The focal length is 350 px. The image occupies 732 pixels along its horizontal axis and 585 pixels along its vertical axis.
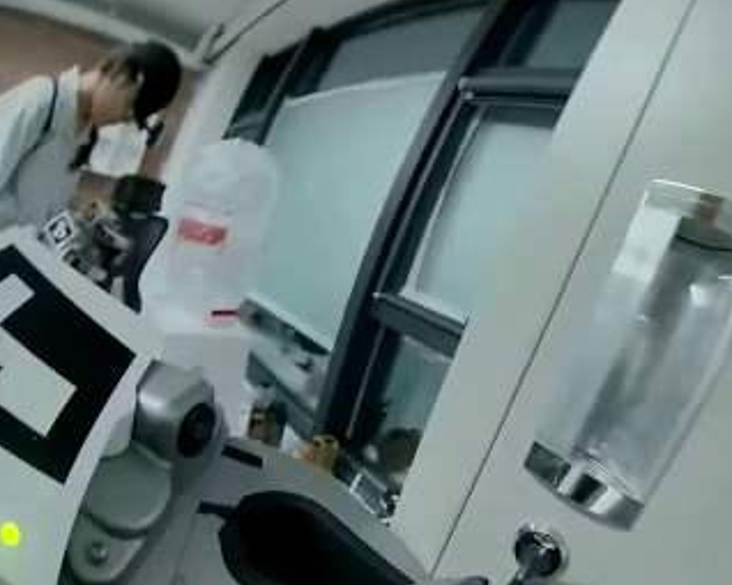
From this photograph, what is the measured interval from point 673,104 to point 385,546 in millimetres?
209

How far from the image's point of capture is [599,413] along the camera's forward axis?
8.4 centimetres

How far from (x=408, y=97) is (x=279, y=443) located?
157.6 centimetres

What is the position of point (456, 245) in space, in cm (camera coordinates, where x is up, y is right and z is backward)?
(16.8, 29.7, -120.5)

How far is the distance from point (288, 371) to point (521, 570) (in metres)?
1.948

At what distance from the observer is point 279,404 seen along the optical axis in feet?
4.650

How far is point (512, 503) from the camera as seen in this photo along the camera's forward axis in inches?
3.88

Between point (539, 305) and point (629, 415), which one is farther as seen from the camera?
point (539, 305)

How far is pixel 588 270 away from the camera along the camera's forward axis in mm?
101

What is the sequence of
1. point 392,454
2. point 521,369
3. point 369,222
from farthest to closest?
point 369,222
point 392,454
point 521,369

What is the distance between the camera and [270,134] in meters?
2.736

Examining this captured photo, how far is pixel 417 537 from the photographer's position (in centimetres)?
12.6

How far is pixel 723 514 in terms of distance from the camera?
4.7cm

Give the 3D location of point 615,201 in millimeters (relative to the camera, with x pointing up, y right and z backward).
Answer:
(36, 78, -100)

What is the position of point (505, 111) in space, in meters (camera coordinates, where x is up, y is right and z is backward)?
(0.657, 0.430, -1.175)

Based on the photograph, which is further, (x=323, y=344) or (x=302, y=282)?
(x=302, y=282)

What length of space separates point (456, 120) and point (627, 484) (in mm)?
1382

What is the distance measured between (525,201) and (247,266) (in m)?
1.144

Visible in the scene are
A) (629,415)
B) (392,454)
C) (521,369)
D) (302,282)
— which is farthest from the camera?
(302,282)

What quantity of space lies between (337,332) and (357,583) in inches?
51.37

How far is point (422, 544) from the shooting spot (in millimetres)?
124

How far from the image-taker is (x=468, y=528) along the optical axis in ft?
0.357

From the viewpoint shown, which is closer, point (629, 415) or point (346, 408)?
point (629, 415)
